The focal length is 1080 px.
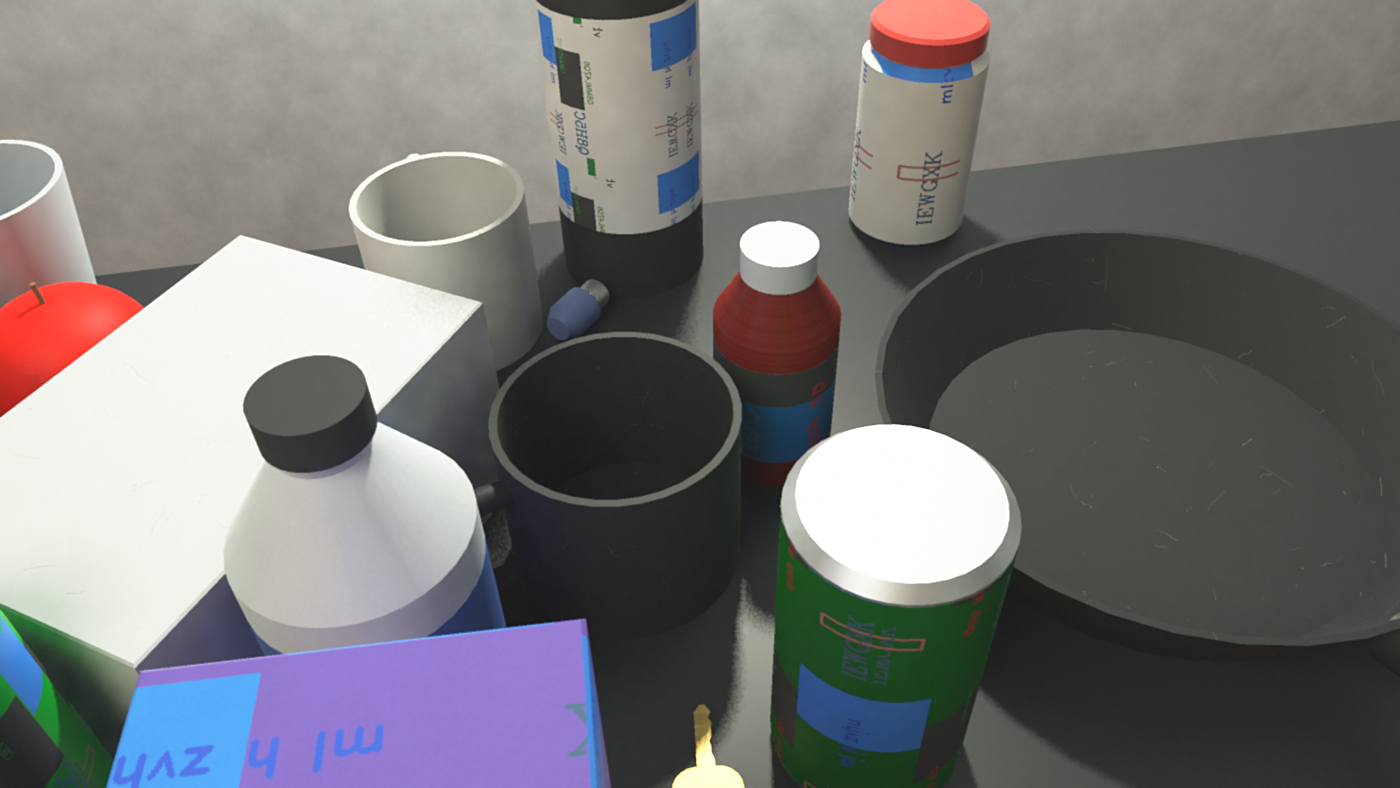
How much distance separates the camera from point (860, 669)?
300 millimetres

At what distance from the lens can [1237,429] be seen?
483mm

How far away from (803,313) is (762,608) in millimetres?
115

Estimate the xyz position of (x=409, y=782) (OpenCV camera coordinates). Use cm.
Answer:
(-4.3, 5.7, 15.9)

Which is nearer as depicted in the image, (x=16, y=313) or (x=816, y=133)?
(x=16, y=313)

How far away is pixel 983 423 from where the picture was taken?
19.22 inches

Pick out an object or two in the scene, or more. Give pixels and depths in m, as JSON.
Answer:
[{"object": "mug", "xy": [462, 262], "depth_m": 0.480}, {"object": "plug", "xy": [577, 310], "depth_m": 0.532}]

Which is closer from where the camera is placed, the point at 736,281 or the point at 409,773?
the point at 409,773

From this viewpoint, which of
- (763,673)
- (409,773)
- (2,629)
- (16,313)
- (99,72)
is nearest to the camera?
(409,773)

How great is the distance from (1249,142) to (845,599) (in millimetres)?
537

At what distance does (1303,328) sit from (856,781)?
31.6 centimetres

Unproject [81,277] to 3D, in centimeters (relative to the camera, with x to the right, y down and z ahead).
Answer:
(-30.0, -5.6, 52.5)

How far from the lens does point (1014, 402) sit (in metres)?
0.50

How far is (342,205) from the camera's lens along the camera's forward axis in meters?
0.97

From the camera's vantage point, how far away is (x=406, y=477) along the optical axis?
0.944 ft

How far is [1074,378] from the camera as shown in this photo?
1.671 ft

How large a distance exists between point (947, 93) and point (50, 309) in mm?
416

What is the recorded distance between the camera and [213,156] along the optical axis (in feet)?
3.00
